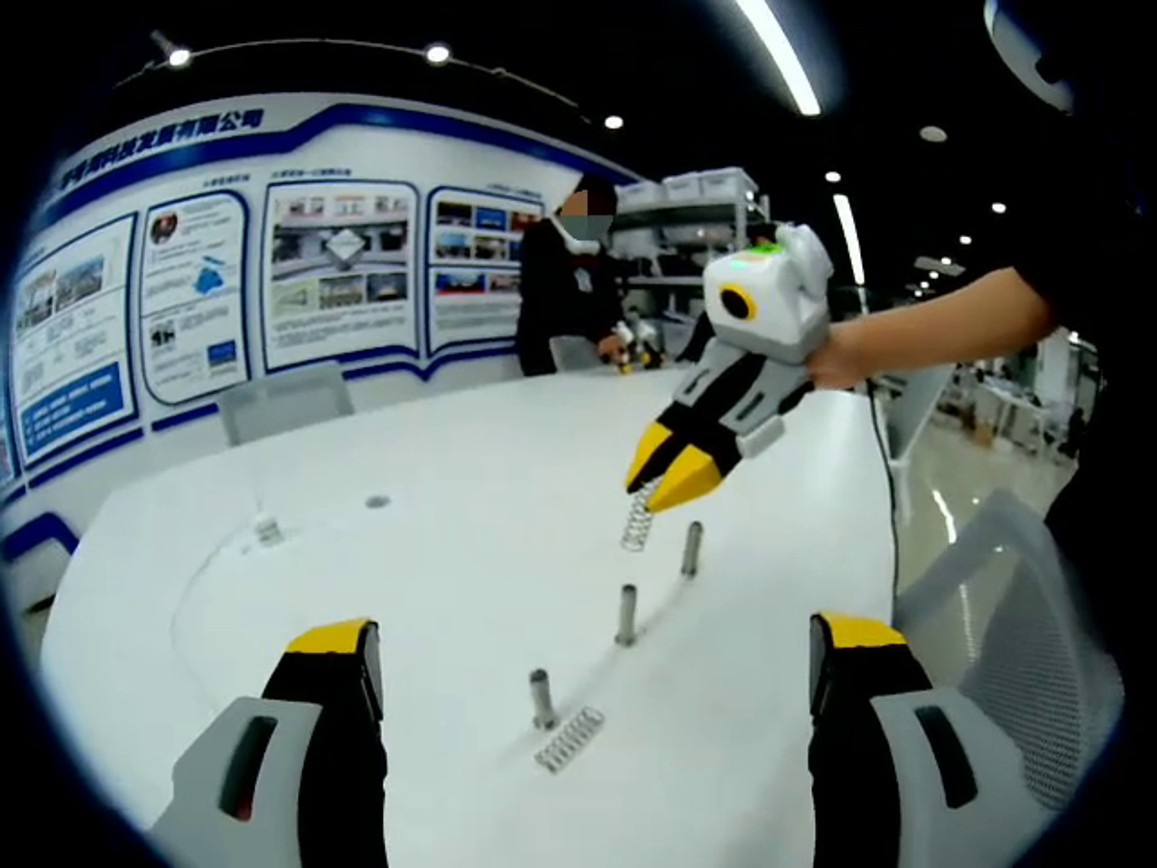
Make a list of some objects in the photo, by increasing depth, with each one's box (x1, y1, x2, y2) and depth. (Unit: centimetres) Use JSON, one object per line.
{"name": "metal cylindrical pin", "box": [530, 669, 557, 731], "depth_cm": 19.7}
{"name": "metal cylindrical pin", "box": [615, 584, 636, 647], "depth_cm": 27.2}
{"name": "metal cylindrical pin", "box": [682, 521, 703, 579], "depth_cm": 34.0}
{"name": "gray mesh chair", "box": [217, 362, 354, 447], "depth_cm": 89.7}
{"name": "gray mesh chair", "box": [550, 336, 600, 373], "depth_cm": 154.3}
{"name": "blue white wall poster", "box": [262, 181, 418, 369], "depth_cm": 163.5}
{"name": "white storage bin", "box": [700, 166, 757, 199], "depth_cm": 190.9}
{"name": "white storage bin", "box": [662, 174, 703, 203], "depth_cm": 210.9}
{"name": "blue white wall poster", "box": [427, 188, 542, 353], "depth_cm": 218.7}
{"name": "white storage bin", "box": [618, 181, 667, 210], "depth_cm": 232.5}

